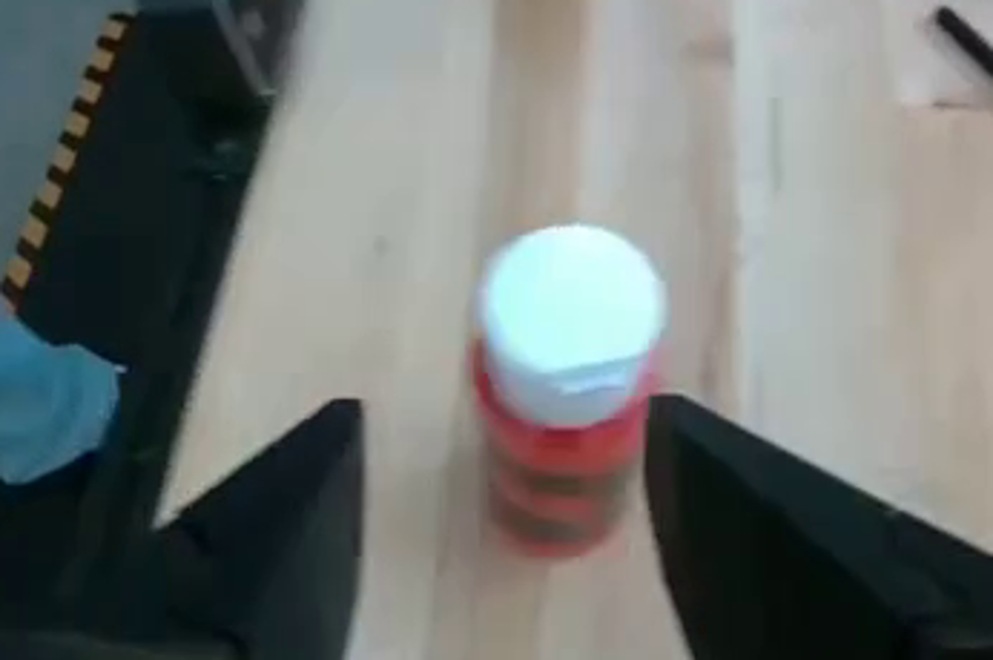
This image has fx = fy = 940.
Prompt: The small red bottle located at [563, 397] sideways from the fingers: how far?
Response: 0.009 m to the right

